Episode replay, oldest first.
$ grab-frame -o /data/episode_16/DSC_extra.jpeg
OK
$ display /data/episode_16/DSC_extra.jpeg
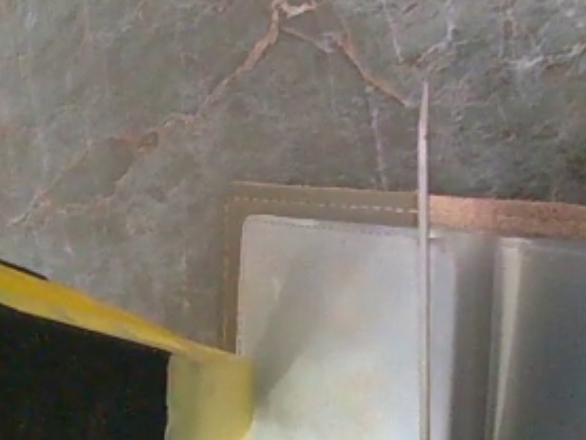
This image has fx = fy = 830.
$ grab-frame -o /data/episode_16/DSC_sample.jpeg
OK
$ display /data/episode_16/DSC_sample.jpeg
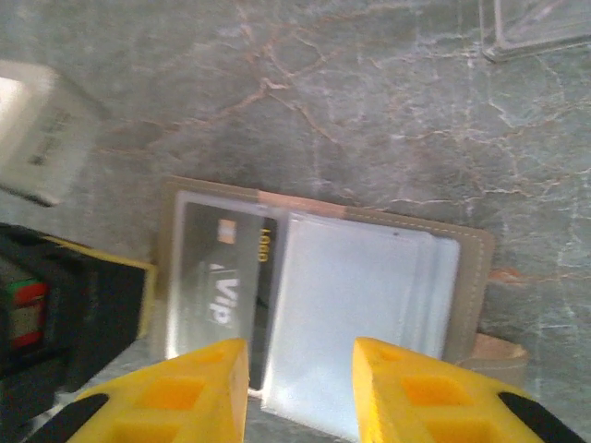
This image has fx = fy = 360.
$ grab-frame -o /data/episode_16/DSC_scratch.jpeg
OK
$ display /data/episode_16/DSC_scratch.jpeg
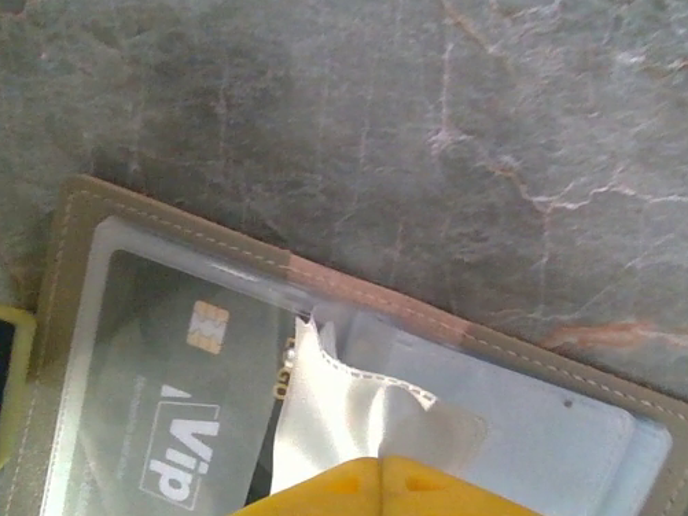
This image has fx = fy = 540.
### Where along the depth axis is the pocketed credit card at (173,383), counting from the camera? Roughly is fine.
14cm.

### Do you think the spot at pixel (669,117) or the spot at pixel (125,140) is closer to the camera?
The spot at pixel (669,117).

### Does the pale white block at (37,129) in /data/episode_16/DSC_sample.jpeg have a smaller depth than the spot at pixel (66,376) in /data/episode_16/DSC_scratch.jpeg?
Yes.

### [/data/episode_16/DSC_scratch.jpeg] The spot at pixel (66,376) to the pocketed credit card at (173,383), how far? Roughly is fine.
3cm.

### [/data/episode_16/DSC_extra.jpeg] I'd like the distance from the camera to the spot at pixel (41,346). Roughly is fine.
12cm.

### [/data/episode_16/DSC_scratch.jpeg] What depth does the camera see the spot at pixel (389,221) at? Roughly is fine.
12cm.

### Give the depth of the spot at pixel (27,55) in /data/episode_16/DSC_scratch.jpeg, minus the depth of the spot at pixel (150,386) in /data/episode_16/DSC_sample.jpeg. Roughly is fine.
7cm.

